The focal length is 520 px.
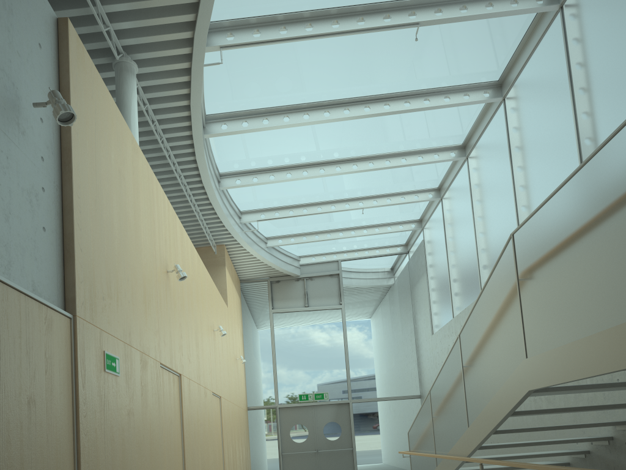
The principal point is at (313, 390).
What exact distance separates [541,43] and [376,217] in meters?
5.91

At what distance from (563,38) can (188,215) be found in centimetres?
648

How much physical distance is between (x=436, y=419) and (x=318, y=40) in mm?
4893

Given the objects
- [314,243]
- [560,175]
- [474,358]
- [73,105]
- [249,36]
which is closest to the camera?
[73,105]

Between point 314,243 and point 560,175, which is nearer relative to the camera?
point 560,175

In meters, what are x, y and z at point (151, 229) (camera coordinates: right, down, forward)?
(-1.65, -1.65, 5.32)

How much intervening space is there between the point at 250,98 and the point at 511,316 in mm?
5206

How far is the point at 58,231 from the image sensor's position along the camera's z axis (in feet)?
10.9

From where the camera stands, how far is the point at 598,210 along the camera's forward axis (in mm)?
2951

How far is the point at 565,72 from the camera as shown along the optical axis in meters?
6.04

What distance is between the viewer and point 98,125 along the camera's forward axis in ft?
13.0

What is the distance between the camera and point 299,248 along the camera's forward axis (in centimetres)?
1375

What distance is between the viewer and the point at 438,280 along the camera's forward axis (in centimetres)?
1177

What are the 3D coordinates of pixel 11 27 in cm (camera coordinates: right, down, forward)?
(-168, -202, 290)

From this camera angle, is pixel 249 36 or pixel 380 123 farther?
pixel 380 123

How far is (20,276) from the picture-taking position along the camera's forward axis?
280 centimetres

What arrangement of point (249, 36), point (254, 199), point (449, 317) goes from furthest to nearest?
point (449, 317)
point (254, 199)
point (249, 36)

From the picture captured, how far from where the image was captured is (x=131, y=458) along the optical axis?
421 cm

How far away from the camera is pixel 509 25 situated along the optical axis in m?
6.52

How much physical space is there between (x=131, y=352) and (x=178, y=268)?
5.89 feet

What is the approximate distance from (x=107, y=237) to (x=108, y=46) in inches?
107

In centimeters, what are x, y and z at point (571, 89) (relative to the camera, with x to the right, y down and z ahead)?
(295, -343, 593)

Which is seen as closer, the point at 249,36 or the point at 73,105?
the point at 73,105
